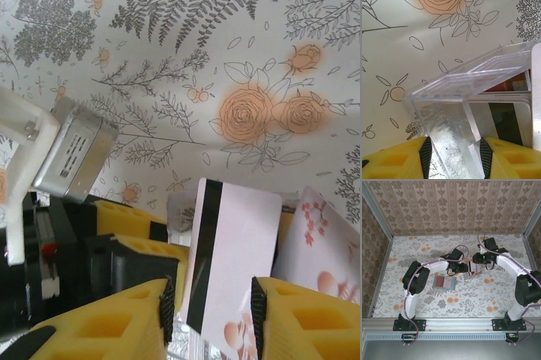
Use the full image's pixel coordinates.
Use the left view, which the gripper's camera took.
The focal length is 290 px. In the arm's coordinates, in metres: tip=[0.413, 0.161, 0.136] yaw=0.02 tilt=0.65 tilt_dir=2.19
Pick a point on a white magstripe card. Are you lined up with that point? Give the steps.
White magstripe card: at (232, 255)
Where the gripper would land if lowered vertically: (254, 261)
Error right in the image ≈ -0.012 m
Error up in the image ≈ 0.002 m
Image right, in the arm's axes = (cos(yaw), sin(yaw)) = (cos(0.02), sin(0.02)) = (1.000, 0.020)
Image up, in the arm's axes = (-sin(yaw), cos(yaw)) = (-0.020, 1.000)
Move = error right * image right + error up * image up = -0.012 * (1.000, 0.020) + 0.002 * (-0.020, 1.000) = (-0.012, 0.002) m
Goal = tip + move = (0.413, 0.161) + (-0.012, 0.002) = (0.401, 0.163) m
Length of the move = sqrt((-0.012)^2 + 0.002^2) = 0.012 m
Lined up (within 0.02 m)? 0.012 < 0.02, so yes
